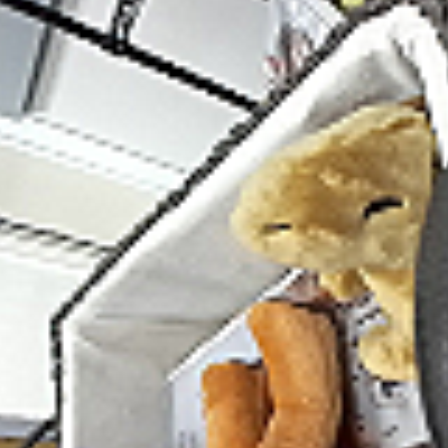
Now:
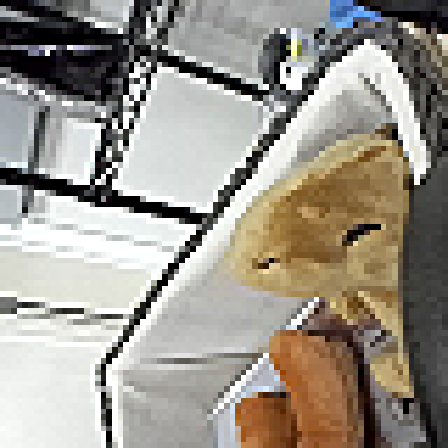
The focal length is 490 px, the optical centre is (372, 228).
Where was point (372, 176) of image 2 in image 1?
[400, 148]
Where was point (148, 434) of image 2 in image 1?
[106, 392]
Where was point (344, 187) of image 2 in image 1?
[370, 157]
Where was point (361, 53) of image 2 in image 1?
[396, 15]
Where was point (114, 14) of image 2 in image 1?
out of view
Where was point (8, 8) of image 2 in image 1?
out of view
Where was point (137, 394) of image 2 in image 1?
[93, 349]
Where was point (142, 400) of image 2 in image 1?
[98, 355]
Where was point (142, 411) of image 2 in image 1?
[97, 367]
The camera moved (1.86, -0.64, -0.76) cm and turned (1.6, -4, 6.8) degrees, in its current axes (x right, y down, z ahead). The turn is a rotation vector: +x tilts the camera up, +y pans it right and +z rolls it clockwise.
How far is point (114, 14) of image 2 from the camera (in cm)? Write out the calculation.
Match in image 1: out of view, so can't triangulate
Depth ≈ 74.0 cm
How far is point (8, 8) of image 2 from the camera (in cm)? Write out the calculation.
Match in image 1: out of view, so can't triangulate
Depth ≈ 73.7 cm
